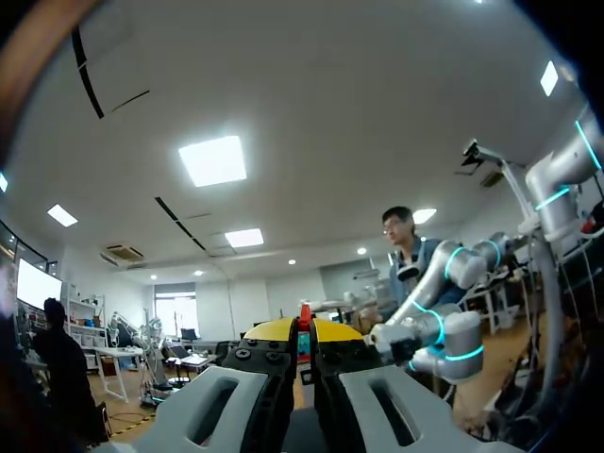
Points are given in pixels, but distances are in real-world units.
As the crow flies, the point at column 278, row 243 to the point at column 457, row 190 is 3.92 meters.
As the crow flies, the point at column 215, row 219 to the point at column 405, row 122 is 2.71 meters.
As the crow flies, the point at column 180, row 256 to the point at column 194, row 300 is 1.78 meters.
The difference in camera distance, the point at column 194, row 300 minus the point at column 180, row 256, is 1.08 meters.
